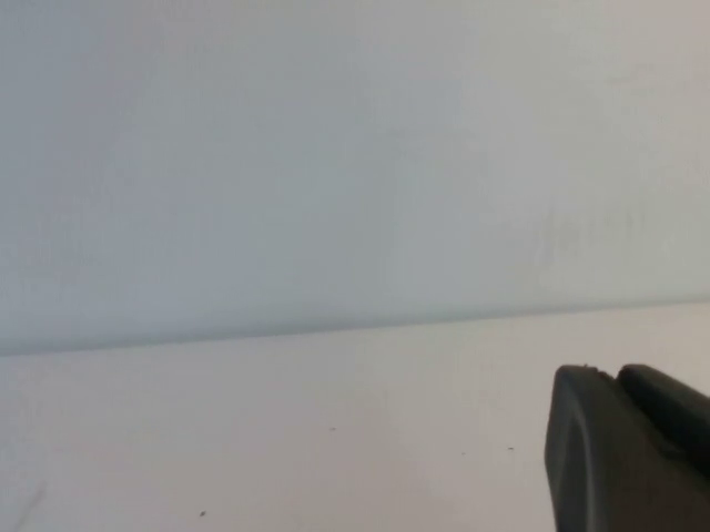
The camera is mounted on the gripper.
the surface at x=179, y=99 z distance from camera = 69.9 centimeters
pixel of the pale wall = x=333, y=143
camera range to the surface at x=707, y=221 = 80.0 centimeters
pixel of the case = not in the image
